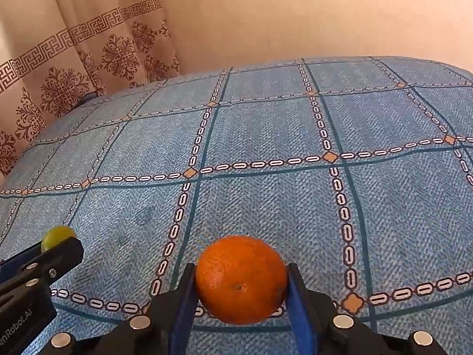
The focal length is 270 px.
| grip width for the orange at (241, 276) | 37 millimeters |
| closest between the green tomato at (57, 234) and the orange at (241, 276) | The orange |
